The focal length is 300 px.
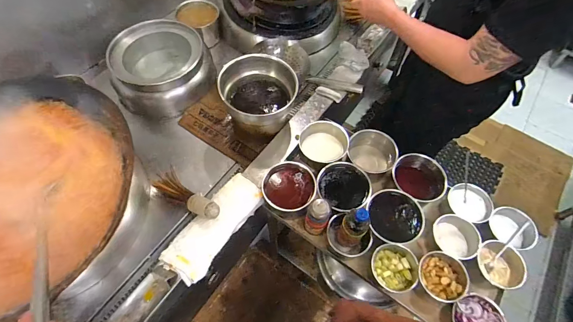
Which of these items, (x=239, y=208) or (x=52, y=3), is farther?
(x=52, y=3)

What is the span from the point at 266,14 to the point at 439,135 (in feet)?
2.993

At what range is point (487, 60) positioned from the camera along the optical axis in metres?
0.677

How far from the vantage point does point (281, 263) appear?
1631 mm

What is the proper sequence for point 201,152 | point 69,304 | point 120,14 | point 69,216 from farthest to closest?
1. point 120,14
2. point 201,152
3. point 69,304
4. point 69,216

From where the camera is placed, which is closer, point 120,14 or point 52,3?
point 52,3

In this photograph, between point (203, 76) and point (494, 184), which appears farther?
point (494, 184)

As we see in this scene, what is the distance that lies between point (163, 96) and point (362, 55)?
77.5 centimetres

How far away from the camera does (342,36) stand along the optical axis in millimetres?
1445

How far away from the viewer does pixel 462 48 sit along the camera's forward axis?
0.721 meters

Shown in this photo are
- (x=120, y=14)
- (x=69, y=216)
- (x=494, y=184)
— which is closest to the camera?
(x=69, y=216)

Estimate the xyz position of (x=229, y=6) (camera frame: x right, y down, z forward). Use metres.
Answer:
(-0.241, -0.650, 1.271)

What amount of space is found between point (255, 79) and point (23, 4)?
849 millimetres

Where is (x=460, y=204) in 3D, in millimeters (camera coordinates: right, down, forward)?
(512, 129, 889)

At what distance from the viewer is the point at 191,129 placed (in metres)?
1.108

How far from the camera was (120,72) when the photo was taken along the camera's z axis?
108.2 cm

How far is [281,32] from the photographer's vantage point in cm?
131.7

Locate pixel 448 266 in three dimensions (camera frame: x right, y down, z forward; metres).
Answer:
(0.446, 0.291, 0.827)

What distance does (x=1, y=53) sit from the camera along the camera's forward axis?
42.08 inches

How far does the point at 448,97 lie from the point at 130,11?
4.494 feet

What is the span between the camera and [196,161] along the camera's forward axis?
105.9 cm

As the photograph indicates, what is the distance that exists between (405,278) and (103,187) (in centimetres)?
81.0

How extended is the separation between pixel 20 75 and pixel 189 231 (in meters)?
0.945
